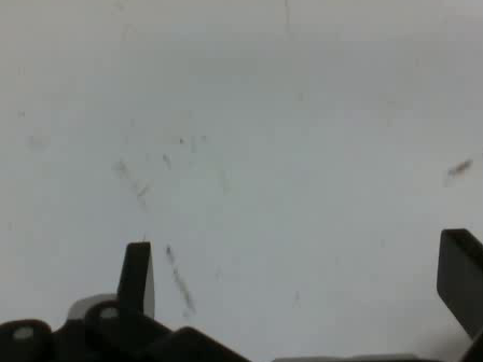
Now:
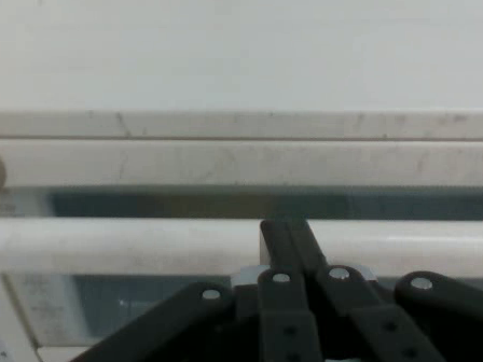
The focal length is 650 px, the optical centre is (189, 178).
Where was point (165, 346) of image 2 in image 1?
moved
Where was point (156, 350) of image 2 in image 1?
moved
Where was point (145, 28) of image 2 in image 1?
out of view
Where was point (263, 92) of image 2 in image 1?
out of view
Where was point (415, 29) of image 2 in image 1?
out of view
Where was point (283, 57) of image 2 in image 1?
out of view
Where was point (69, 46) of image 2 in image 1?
out of view
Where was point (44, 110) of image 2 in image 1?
out of view
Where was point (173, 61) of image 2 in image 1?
out of view
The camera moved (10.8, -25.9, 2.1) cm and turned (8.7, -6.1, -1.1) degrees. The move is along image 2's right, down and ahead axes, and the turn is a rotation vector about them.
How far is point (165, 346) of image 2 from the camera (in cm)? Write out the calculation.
In image 1: it moved, so can't triangulate
Estimated depth ≈ 12.3 cm
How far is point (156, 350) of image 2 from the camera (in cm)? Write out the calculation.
In image 1: it moved, so can't triangulate
Estimated depth ≈ 12.1 cm
